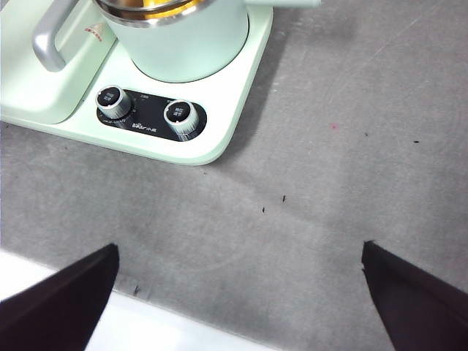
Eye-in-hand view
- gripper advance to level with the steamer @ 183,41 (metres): 0.26
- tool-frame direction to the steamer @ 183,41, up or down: up
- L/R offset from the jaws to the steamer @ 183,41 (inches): left by 2
